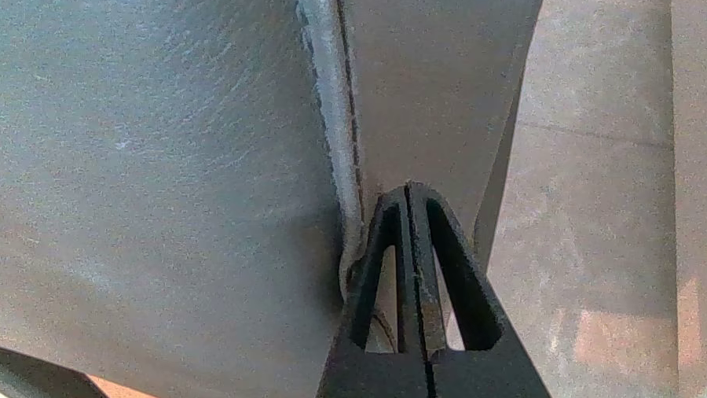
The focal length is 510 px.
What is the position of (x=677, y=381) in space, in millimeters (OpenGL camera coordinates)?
(498, -278, -736)

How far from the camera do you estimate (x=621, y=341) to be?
2.600ft

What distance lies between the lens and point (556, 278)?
2.884 feet

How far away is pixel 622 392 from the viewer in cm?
74.0

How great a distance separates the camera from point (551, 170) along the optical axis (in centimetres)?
101.9

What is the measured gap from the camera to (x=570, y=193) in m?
0.984

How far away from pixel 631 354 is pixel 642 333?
4.5 cm

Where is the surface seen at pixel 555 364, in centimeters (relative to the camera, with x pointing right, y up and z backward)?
(32.5, -26.4, -78.0)

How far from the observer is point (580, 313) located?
83.0cm

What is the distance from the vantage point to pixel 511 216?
0.968m

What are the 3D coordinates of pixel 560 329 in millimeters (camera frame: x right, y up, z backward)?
(347, -218, -815)

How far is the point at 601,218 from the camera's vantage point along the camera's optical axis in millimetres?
952

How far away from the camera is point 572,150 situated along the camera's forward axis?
1.035m
